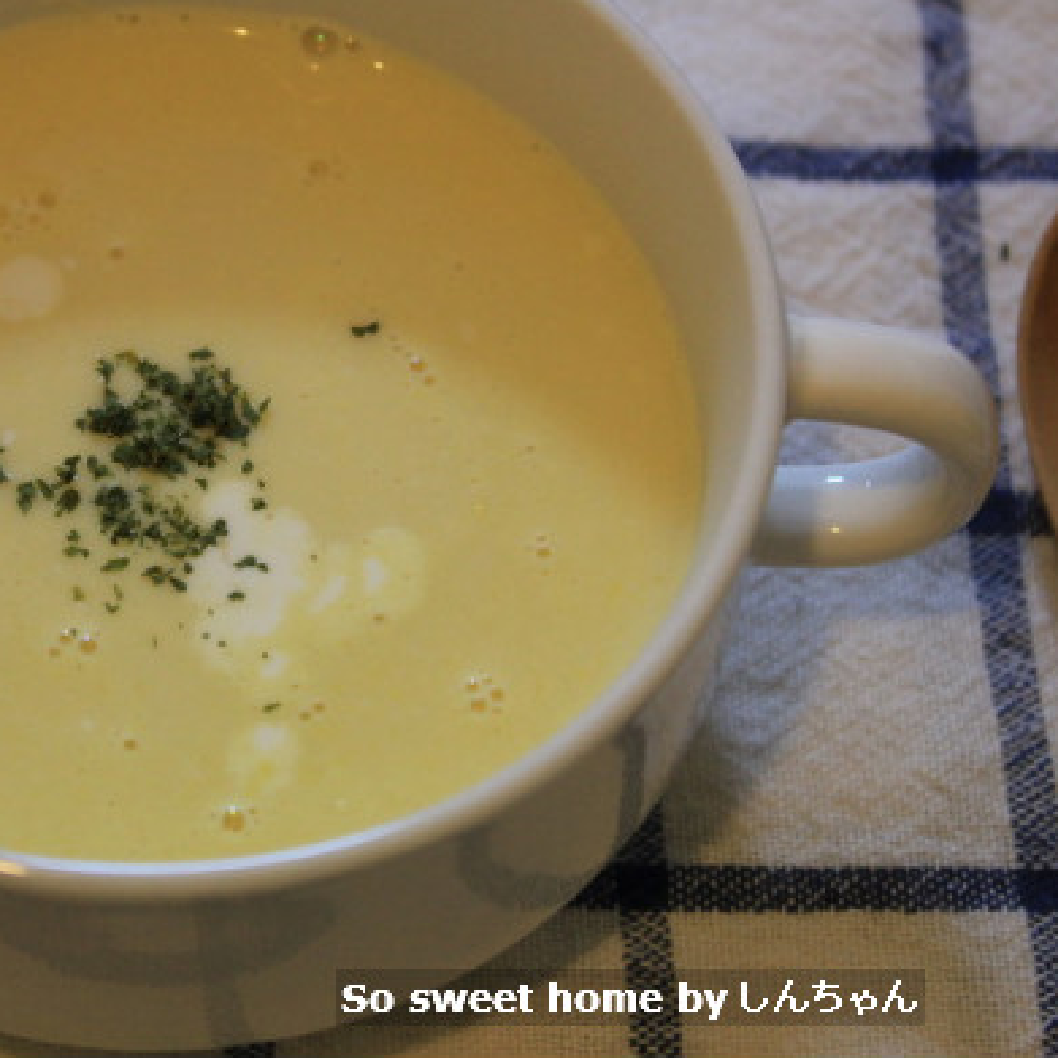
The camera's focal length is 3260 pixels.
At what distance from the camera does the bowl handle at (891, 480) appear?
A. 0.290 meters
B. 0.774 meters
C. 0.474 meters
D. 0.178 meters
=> A. 0.290 meters
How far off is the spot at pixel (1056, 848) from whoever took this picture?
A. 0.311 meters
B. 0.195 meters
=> A. 0.311 meters
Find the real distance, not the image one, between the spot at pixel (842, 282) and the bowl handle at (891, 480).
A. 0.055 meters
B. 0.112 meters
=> A. 0.055 meters
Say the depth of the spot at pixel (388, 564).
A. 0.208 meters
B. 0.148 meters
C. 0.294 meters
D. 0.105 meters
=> C. 0.294 meters
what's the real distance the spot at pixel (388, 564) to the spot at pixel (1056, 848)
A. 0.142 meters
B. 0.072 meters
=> B. 0.072 meters
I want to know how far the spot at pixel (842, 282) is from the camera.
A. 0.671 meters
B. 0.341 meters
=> B. 0.341 meters
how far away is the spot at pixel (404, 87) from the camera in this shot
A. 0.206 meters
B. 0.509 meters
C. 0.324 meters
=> C. 0.324 meters
